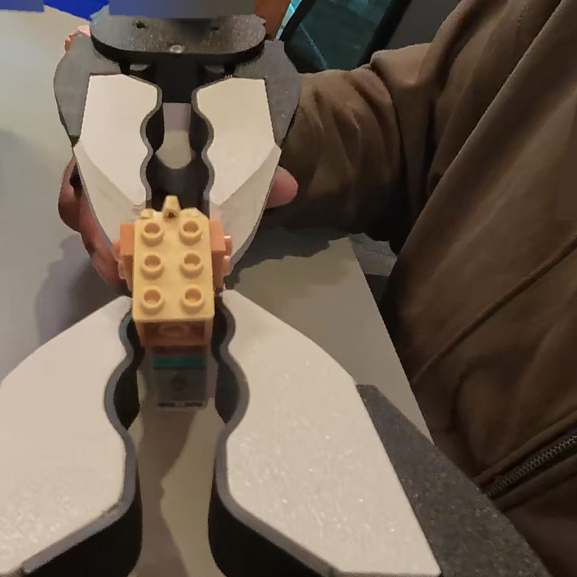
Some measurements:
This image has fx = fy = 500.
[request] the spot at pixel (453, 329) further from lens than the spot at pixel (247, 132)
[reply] yes
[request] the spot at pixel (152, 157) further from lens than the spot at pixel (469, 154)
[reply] no
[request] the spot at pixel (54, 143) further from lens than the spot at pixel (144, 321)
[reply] yes
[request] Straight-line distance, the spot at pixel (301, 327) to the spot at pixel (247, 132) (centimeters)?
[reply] 17cm
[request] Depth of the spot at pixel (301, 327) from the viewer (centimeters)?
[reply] 32cm
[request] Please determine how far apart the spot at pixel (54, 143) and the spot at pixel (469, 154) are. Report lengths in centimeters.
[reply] 27cm
